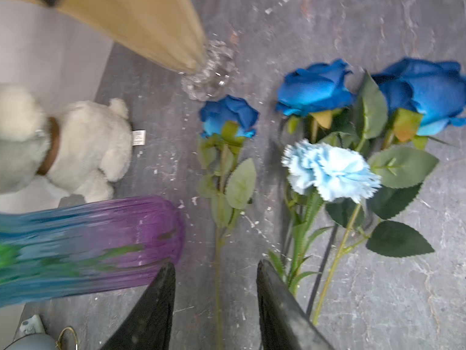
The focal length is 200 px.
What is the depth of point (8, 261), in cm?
14.8
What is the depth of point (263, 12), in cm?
28.7
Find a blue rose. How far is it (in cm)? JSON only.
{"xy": [425, 86], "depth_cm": 13.7}
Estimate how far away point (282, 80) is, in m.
0.254
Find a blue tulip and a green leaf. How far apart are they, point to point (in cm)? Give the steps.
Blue tulip: at (232, 108), depth: about 21.3 cm
Green leaf: at (394, 240), depth: about 15.0 cm
Gap across the image: about 15.5 cm
Depth gap = 21.3 - 15.0 = 6.3 cm
Distance = sqrt(gap across the image^2 + depth gap^2) = sqrt(15.5^2 + 6.3^2) = 16.7 cm
